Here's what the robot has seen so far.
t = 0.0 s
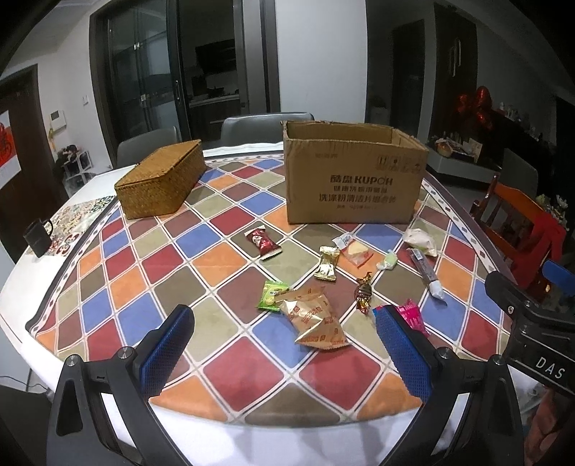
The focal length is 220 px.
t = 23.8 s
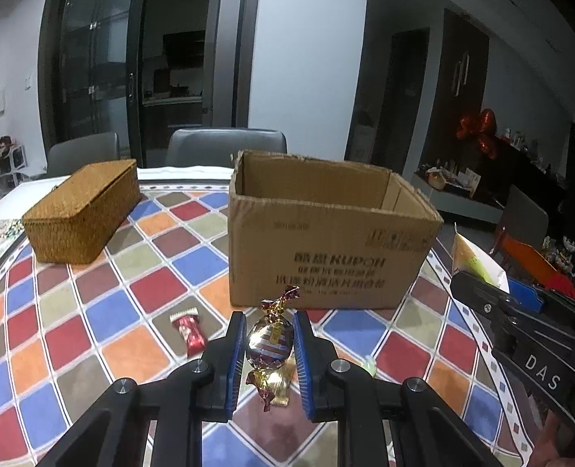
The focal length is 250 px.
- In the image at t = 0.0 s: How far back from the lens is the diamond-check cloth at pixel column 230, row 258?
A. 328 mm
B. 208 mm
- A
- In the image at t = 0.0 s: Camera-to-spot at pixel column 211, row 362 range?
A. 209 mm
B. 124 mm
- A
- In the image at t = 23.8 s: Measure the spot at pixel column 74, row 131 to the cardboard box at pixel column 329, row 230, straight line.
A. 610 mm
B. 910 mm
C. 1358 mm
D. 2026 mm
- D
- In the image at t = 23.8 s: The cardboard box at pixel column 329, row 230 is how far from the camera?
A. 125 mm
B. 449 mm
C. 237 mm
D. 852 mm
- C
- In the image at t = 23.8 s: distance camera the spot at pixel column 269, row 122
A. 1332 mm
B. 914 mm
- A
